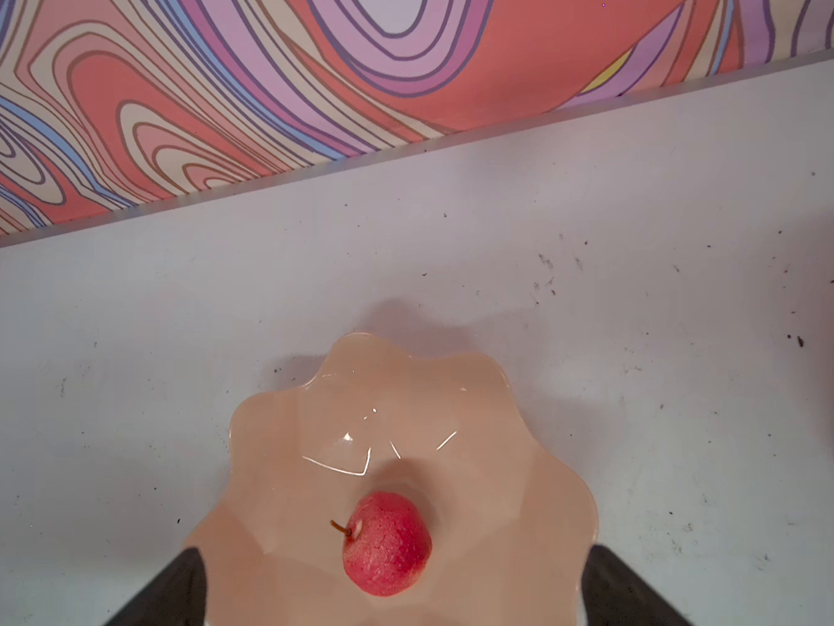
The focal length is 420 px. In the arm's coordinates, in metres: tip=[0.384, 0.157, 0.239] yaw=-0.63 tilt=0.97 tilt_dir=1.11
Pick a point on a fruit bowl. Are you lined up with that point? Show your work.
Fruit bowl: at (413, 428)
Spot straight below the gripper: (464, 564)
Error right in the image ~ -0.032 m
Error up in the image ~ 0.089 m
Image right, in the arm's axes = (cos(yaw), sin(yaw)) = (cos(-0.63), sin(-0.63)) = (0.808, -0.589)
Image up, in the arm's axes = (-sin(yaw), cos(yaw)) = (0.589, 0.808)
Move = error right * image right + error up * image up = -0.032 * (0.808, -0.589) + 0.089 * (0.589, 0.808) = (0.027, 0.091) m
Target = tip + move = (0.384, 0.157) + (0.027, 0.091) = (0.411, 0.248) m
Length of the move = sqrt(0.027**2 + 0.091**2) = 0.095 m
Lined up (within 0.02 m)? 0.095 >= 0.02, so no
